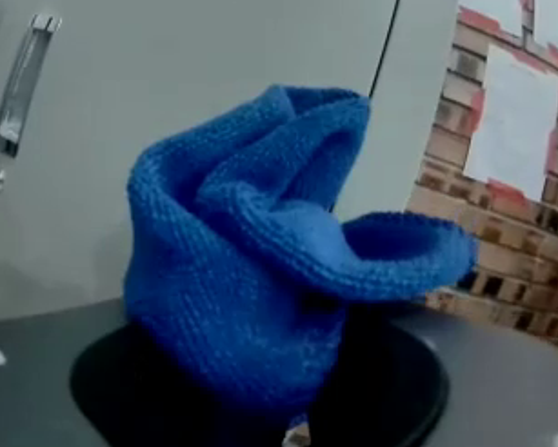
Question: Which is further off, the bunched blue cloth near (262, 244) or the spot at pixel (491, 269)?
Answer: the spot at pixel (491, 269)

Question: Is it the case that the spot at pixel (471, 95) is closer to the camera than the spot at pixel (375, 69)? True or false?
Answer: false

Question: What is the distance between the camera and the spot at pixel (518, 119)? No need to be exact.
Answer: 455 millimeters

Question: how far is the bunched blue cloth near (262, 244) from the spot at pixel (375, 69) in real life
No need to be exact.
Answer: 94 millimeters

Question: distance the spot at pixel (518, 119) and the spot at pixel (471, 95)
No need to be exact.
Answer: 123 millimeters

Question: What depth does the camera see the spot at pixel (182, 200) at? No need to be exact.
Answer: 72 millimeters

Question: For this image, determine the depth of the spot at pixel (437, 89). No need to be exact.
Answer: 102 millimeters

